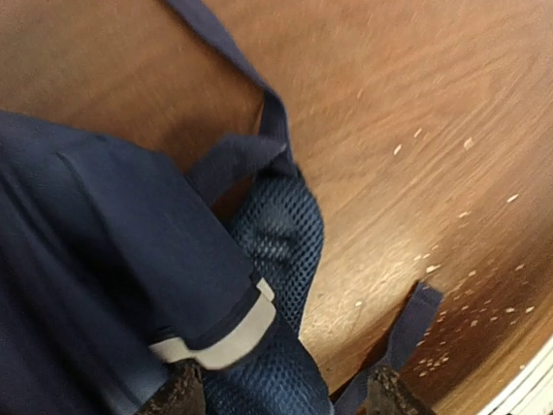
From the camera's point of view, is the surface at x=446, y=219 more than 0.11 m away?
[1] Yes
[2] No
[1]

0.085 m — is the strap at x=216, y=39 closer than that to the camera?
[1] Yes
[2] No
[2]

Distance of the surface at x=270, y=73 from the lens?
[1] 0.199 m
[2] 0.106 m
[1]

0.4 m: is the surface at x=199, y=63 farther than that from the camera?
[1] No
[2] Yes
[1]

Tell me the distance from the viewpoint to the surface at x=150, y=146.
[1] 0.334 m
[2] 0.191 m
[2]

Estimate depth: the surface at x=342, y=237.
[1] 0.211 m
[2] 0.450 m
[1]

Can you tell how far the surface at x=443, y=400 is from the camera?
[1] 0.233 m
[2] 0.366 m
[1]

